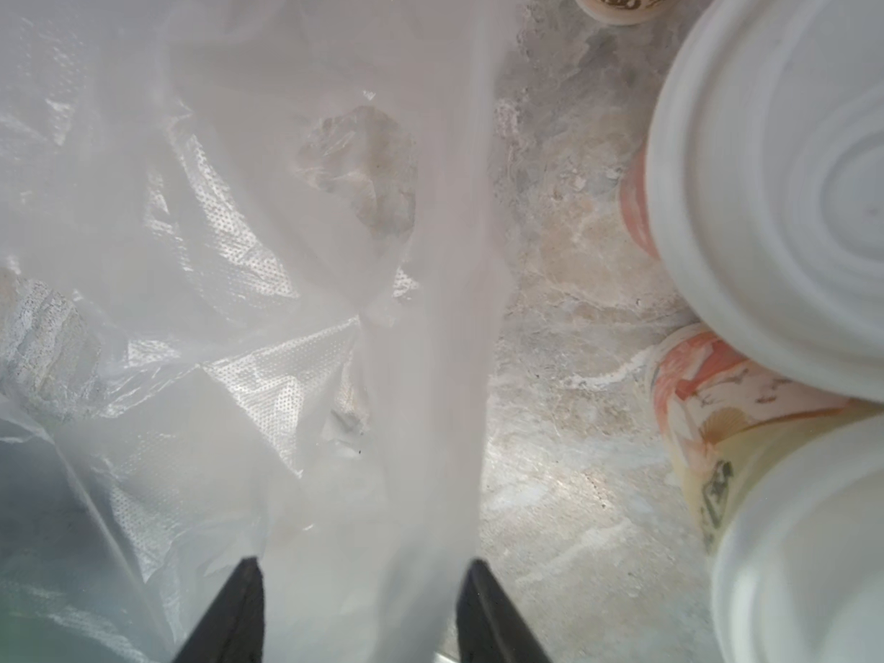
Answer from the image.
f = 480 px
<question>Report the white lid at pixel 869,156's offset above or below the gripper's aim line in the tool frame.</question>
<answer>Up: 7.3 centimeters.</answer>
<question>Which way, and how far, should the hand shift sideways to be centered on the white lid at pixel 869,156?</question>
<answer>Right: 8.2 centimeters.</answer>
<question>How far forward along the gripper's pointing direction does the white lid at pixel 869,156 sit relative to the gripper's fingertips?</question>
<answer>2.1 centimeters.</answer>
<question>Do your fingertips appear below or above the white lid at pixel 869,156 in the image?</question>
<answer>Below.</answer>
